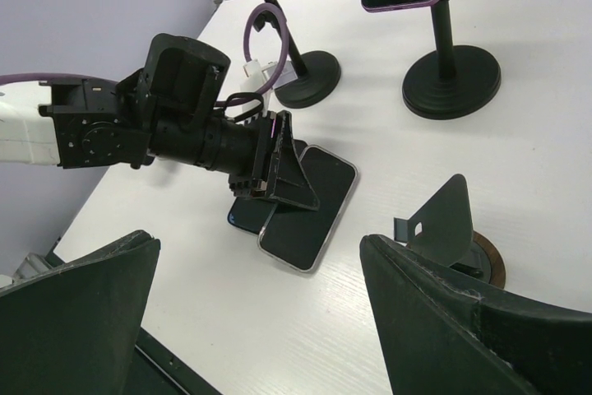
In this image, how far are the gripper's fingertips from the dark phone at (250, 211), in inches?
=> Distance from the claw tips to the dark phone at (250, 211) is estimated at 13.7 inches.
